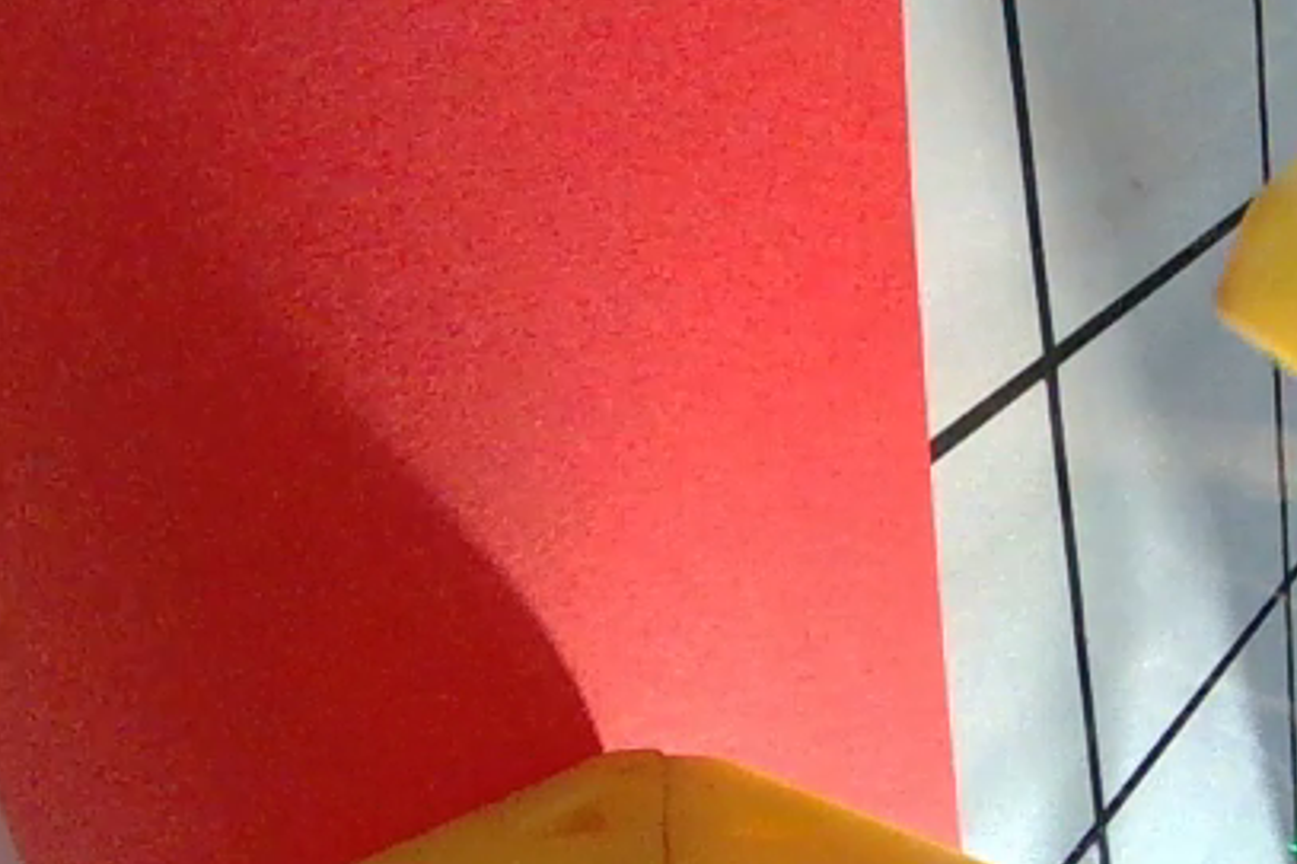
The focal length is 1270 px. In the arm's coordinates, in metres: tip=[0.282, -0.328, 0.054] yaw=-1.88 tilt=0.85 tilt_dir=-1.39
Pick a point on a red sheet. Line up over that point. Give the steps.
Red sheet: at (307, 33)
Going straight down, the gripper lands at: (360, 686)
Offset right in the picture ≈ -0.005 m
Offset up in the picture ≈ 0.060 m
Picture right, in the arm's axes = (cos(yaw), sin(yaw)) = (cos(-1.88), sin(-1.88)) = (-0.304, -0.953)
Picture up, in the arm's axes = (-sin(yaw), cos(yaw)) = (0.953, -0.304)
Move = offset right * picture right + offset up * picture up = -0.005 * (-0.304, -0.953) + 0.060 * (0.953, -0.304) = (0.059, -0.013) m
Goal = tip + move = (0.282, -0.328) + (0.059, -0.013) = (0.341, -0.341) m
Distance to move = sqrt(0.059^2 + (-0.013)^2) = 0.060 m
Lined up to begin with (within 0.02 m)? 0.060 >= 0.02, so no
